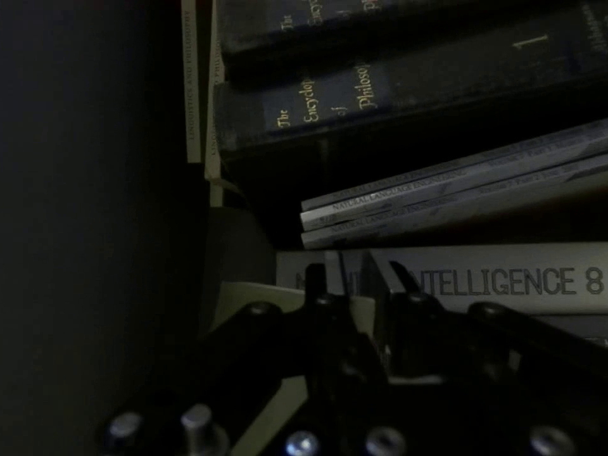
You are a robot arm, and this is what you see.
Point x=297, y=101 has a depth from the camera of 8.7 in.
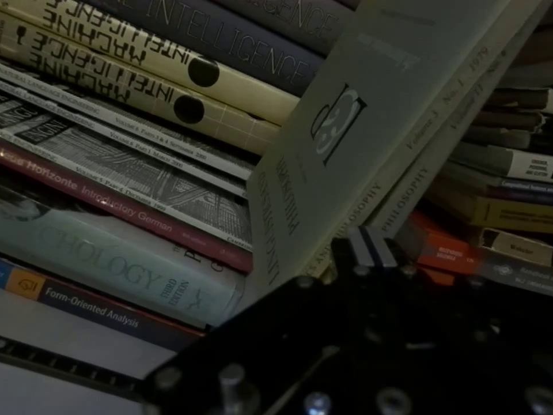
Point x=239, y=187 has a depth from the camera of 13.0 in.
